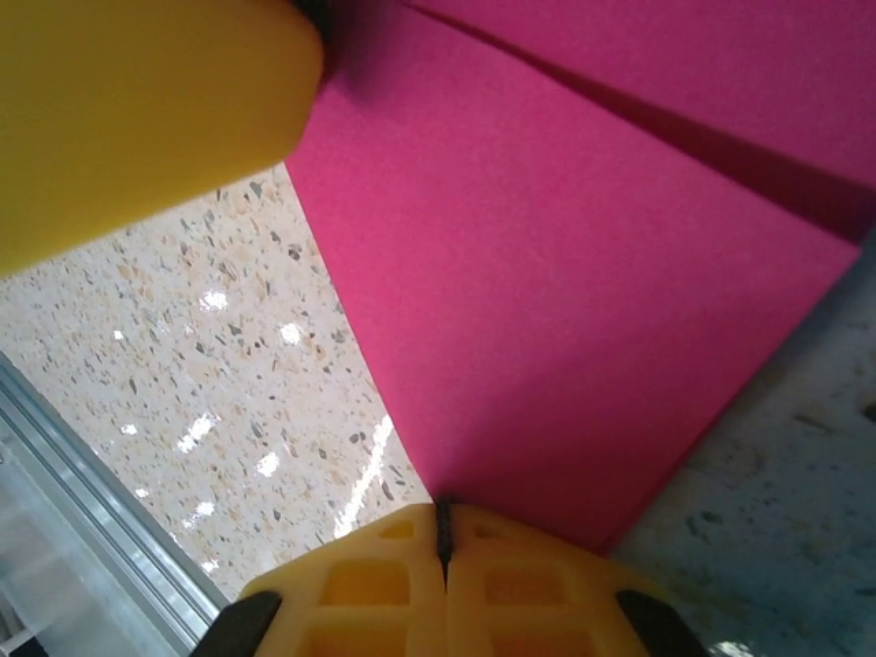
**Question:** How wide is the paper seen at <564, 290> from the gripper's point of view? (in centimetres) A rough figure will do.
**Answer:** Around 7 centimetres, I'd say.

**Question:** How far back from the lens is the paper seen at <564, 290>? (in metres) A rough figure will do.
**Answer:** The depth is 0.06 metres.

